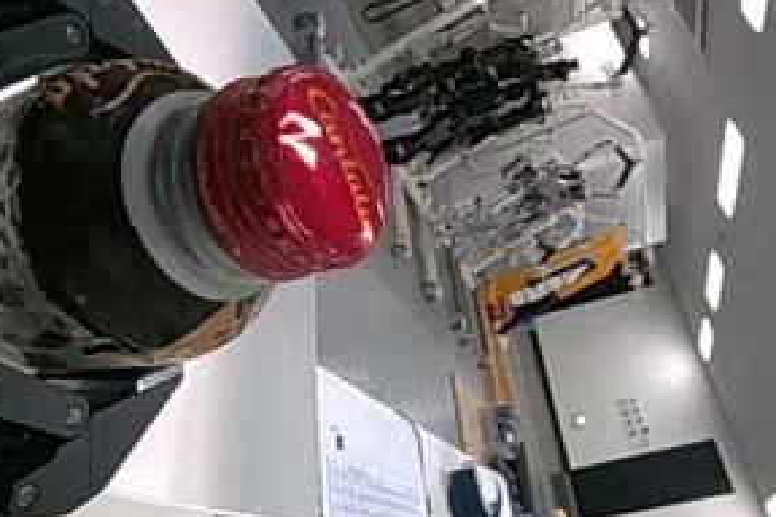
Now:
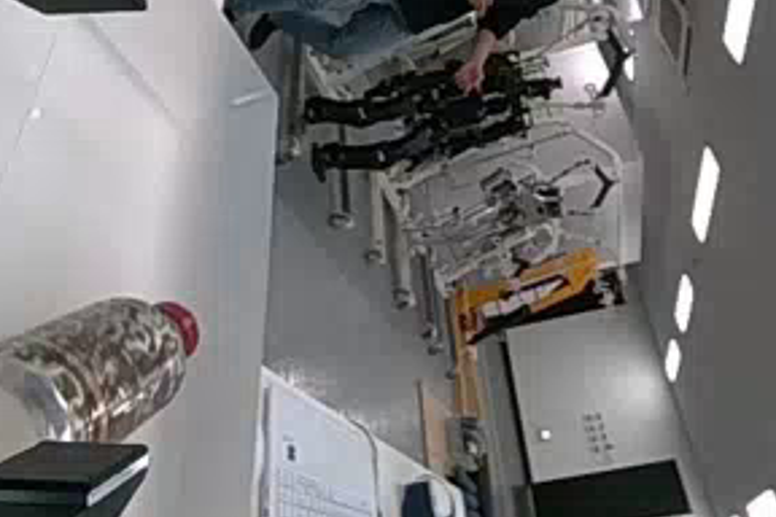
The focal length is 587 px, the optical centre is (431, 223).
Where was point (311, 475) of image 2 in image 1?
[360, 464]
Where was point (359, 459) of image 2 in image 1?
[404, 447]
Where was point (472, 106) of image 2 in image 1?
[489, 94]
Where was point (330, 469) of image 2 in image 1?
[377, 458]
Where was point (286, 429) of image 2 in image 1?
[333, 420]
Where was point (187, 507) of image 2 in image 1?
[256, 489]
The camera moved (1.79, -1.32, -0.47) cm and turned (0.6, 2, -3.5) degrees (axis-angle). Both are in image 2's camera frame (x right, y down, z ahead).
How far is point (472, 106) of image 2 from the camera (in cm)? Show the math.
In image 1: (489, 94)
Lens distortion: small
With the camera's turn undone = (489, 94) rotated by (-0.6, -2, 3.5) degrees = (476, 104)
Parallax in x = 476 - 472 = 4 px, too small to triangulate
Depth by eye ≈ 288.8 cm
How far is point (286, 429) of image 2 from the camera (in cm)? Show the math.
In image 1: (333, 420)
Lens distortion: small
With the camera's turn undone = (333, 420) rotated by (-0.6, -2, 3.5) degrees = (299, 421)
Parallax in x = 299 - 286 = 13 px
Pixels from centre = 299 - 431 = -132 px
Depth = (focal length * move right - pixels from centre * move ahead) / parallax = (587 * 1.79 - (-132) * (-0.47)) / 13 = (1050.73 - 62.04) / 13 = 988.69 / 13 = 76.1 cm
